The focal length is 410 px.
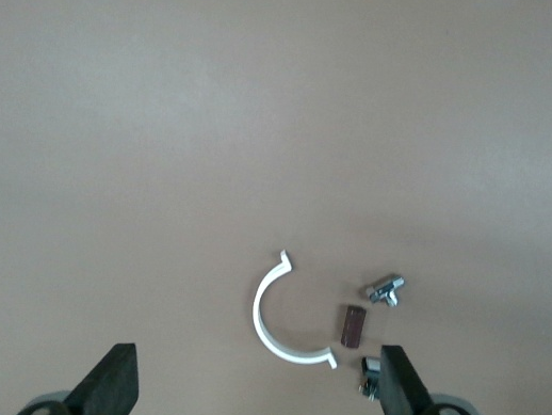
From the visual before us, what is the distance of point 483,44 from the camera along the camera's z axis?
59.5 centimetres

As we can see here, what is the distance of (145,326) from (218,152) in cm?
31.0

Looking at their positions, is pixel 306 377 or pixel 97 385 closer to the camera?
pixel 97 385

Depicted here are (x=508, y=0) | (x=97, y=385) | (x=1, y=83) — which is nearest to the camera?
(x=97, y=385)

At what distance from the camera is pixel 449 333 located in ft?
2.129

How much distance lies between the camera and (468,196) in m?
0.622

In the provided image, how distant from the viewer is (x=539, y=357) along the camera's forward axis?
0.646 m

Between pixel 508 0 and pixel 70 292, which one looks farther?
pixel 70 292

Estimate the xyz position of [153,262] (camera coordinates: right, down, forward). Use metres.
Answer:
(-0.194, 0.089, 0.661)

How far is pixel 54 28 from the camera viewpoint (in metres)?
0.626

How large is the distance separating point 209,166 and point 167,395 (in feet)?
1.272

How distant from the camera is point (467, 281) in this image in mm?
638

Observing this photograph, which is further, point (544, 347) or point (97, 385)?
point (544, 347)

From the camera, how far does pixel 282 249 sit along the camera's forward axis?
2.126ft

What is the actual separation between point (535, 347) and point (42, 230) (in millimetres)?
812

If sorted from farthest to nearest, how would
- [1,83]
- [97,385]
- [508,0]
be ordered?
[1,83]
[508,0]
[97,385]

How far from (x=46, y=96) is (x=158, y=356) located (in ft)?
1.468

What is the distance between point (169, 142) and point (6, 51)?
282 millimetres

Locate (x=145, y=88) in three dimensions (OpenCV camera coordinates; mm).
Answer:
(-197, -180, 629)

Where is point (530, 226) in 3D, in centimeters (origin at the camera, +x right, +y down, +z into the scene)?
(39.1, 3.0, 62.2)

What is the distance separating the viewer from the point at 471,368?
654 millimetres

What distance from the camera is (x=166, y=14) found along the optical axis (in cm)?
61.5

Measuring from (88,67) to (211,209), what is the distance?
283mm
